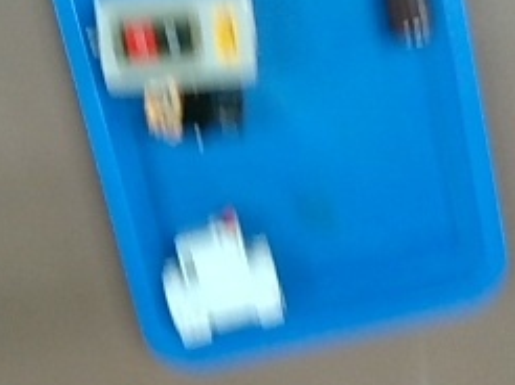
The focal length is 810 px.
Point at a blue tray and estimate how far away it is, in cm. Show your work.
Pixel: (359, 164)
Edge pixels: (91, 139), (469, 57)
Apparent size = √((469 - 91)² + (139 - 57)²) = 387 px
Physical size ≈ 26.0 cm
Distance from the camera = focal length · physical size / apparent size = 810 · 26.0 / 387 = 54.4 cm
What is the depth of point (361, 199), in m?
0.588
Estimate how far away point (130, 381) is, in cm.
61.7
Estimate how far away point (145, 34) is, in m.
0.509
